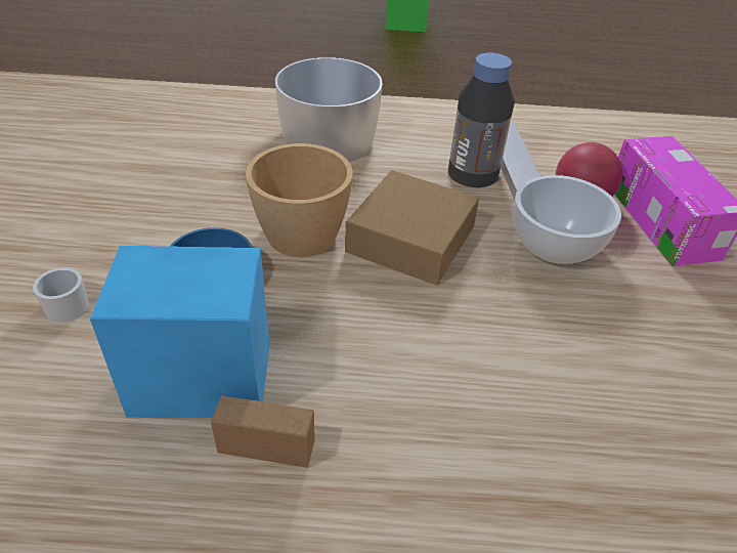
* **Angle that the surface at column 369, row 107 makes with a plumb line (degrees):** 1
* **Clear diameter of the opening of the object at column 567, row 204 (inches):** 3
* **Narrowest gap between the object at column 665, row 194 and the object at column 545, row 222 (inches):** 2
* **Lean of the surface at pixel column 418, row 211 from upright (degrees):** 90
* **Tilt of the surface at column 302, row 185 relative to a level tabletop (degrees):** 77
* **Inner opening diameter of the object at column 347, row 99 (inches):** 4
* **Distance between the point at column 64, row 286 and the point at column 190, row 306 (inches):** 7
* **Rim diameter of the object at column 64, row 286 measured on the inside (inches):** 1
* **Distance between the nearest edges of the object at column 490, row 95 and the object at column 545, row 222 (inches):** 2
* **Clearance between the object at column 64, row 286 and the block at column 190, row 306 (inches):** 2
